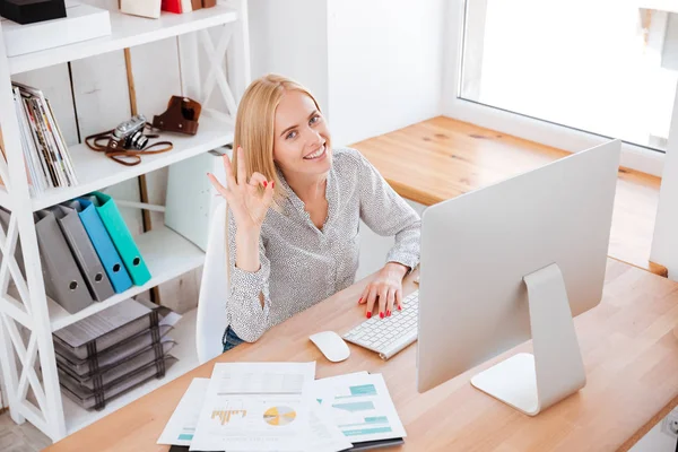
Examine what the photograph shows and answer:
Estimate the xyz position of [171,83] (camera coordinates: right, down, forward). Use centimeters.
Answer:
(-57, -49, 289)

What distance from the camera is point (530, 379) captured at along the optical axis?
1670 millimetres

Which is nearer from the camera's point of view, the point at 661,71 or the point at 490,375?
the point at 490,375

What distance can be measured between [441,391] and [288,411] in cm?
31

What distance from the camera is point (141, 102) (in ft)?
9.27

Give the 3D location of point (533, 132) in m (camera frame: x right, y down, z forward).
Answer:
(0.68, -0.32, 2.94)

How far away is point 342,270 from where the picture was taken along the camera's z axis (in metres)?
2.11

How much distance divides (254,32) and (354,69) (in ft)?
1.28

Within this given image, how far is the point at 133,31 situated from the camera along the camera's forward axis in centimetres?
236

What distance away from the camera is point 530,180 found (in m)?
1.49

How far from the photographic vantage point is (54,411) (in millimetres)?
2512

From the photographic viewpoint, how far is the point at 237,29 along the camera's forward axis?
8.70ft

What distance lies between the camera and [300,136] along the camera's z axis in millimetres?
1943

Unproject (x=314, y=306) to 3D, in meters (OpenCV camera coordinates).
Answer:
(-0.06, 0.18, 1.93)

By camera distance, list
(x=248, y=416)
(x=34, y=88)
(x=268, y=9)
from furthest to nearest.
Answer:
(x=268, y=9), (x=34, y=88), (x=248, y=416)

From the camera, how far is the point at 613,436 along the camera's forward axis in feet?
4.97

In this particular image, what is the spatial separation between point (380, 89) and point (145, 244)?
0.97 meters

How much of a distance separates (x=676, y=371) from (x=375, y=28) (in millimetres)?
1570

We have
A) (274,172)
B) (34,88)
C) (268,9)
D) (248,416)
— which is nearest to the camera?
(248,416)

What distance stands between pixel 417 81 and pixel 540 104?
17.6 inches

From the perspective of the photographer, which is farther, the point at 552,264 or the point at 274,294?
the point at 274,294

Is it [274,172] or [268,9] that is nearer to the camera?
[274,172]

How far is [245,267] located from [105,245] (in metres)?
0.85
